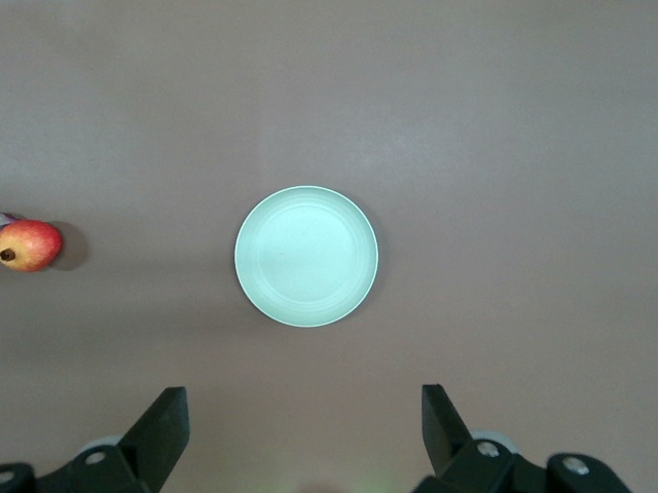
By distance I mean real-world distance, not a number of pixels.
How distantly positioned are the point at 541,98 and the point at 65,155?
75.7 centimetres

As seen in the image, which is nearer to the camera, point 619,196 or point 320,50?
point 320,50

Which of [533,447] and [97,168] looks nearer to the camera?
[97,168]

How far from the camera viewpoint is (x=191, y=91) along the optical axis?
0.612m

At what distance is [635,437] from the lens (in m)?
0.711

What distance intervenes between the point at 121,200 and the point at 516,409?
75.6 cm

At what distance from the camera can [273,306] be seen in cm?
64.5

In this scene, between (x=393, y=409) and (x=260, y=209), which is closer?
(x=260, y=209)

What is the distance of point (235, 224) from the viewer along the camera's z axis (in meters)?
0.641

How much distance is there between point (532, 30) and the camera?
61.2 cm

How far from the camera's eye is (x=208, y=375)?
673mm

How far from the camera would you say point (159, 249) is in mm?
643

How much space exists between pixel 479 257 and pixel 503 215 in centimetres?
7.8

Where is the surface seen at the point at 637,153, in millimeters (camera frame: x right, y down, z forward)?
(498, -154, 641)

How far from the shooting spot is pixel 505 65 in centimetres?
61.8

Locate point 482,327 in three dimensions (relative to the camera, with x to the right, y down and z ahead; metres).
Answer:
(0.257, 0.135, 0.675)

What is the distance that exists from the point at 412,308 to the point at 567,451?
1.296ft
